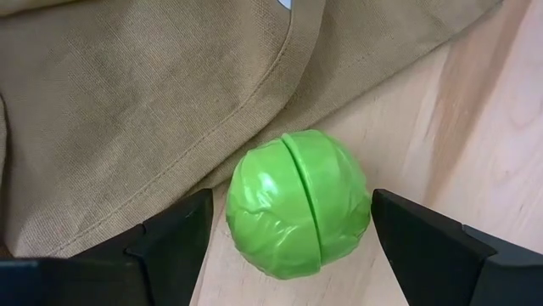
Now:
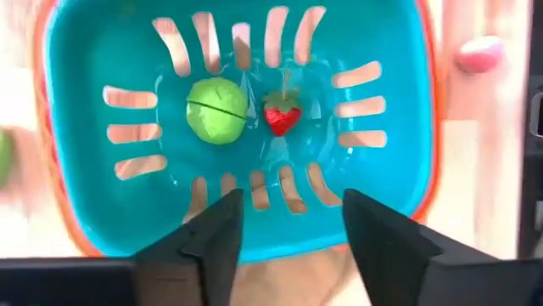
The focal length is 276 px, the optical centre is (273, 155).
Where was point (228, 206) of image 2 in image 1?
on the gripper
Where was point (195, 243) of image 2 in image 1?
on the gripper
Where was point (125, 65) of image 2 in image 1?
out of view
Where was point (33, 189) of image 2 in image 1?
out of view
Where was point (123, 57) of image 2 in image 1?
out of view
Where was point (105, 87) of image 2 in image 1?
out of view
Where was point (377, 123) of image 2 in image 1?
out of view
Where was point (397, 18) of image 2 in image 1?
out of view
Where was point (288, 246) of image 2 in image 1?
out of view
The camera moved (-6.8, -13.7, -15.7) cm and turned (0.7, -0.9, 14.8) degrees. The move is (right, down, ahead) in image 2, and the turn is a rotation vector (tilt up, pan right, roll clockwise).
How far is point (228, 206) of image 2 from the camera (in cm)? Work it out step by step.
In image 1: it moves with the camera, so can't triangulate
Estimated depth ~ 8.6 cm
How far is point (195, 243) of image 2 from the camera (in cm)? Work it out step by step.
In image 1: it moves with the camera, so can't triangulate
Estimated depth ~ 6.3 cm
